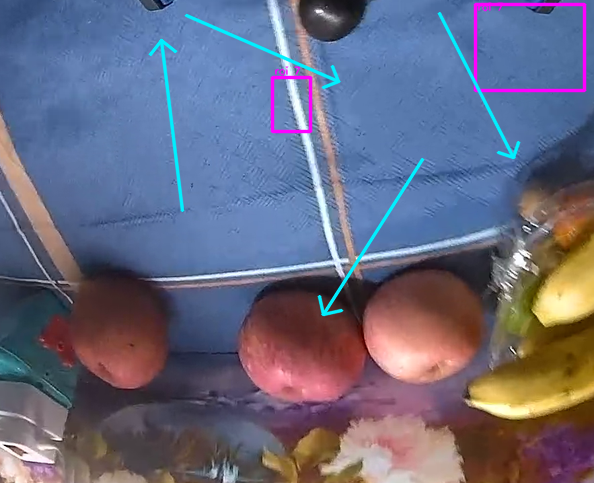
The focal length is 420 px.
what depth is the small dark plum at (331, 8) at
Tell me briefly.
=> 14.0 cm, roughly.
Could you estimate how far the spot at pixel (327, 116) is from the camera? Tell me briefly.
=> Around 19.0 cm.
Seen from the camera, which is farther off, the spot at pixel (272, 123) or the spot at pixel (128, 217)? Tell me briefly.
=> The spot at pixel (128, 217), I'd say.
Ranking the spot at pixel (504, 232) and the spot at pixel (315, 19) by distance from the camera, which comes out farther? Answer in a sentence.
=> That would be the spot at pixel (504, 232).
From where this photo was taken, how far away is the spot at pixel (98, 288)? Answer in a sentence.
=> Its depth is about 26.7 cm.
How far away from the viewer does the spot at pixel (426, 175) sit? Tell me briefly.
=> Roughly 20.5 cm from the viewpoint.
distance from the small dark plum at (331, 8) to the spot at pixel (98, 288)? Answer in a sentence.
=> My estimate is 23.5 cm.
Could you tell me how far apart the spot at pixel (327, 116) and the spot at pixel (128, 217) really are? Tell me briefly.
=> About 14.2 cm.
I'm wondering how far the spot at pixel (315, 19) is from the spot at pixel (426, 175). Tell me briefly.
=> Roughly 10.0 cm in a straight line.
